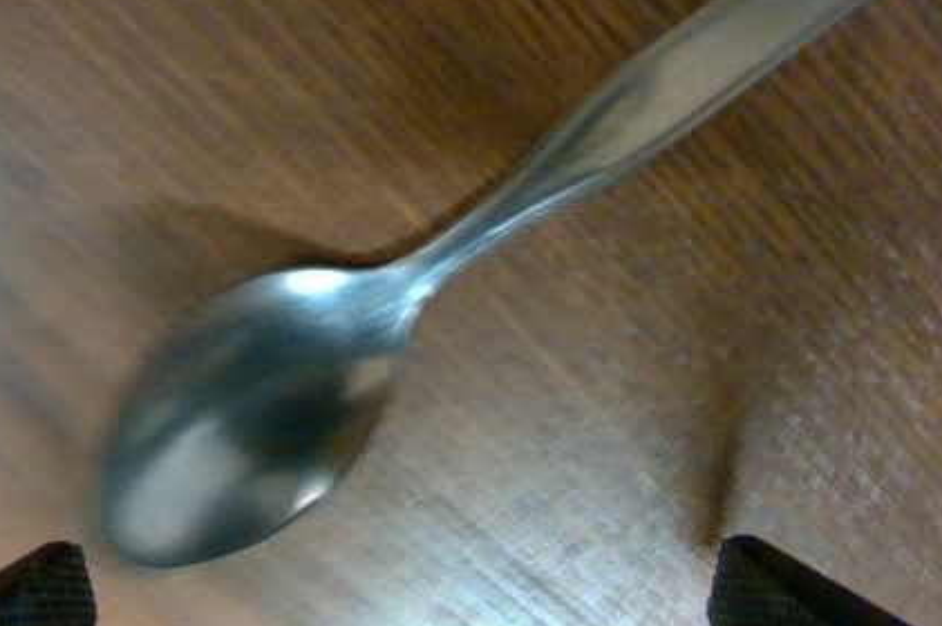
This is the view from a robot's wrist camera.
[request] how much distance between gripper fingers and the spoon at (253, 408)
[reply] about 3.0 centimetres
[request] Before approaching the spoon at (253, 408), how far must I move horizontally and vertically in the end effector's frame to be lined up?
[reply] 1.8 centimetres to the left, 2.2 centimetres up
